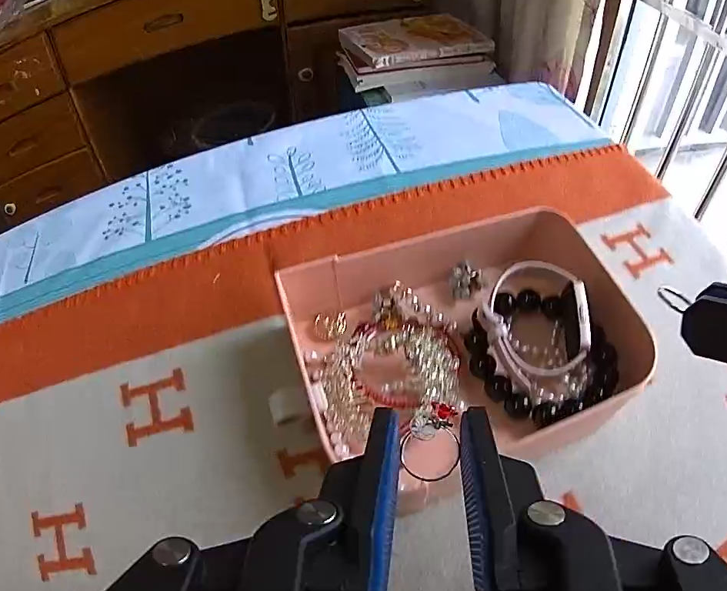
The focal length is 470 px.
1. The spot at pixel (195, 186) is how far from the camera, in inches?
The spot at pixel (195, 186) sits about 15.2 inches away.
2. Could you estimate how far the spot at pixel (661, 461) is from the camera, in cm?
Maybe 21.6 centimetres.
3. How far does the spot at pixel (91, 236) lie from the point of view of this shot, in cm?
About 36.0 centimetres.
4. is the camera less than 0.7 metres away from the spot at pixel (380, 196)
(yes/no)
yes
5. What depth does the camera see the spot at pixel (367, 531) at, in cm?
Around 7.5 centimetres.
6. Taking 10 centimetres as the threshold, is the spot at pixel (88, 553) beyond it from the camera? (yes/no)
yes
